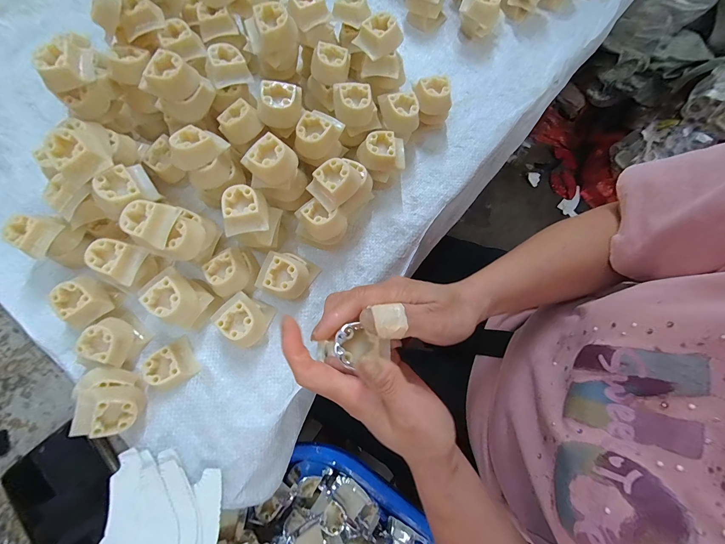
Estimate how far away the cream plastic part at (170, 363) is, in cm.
28.4
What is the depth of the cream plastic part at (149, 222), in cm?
25.6
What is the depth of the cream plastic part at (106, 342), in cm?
28.1
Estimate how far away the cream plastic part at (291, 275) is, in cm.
29.8
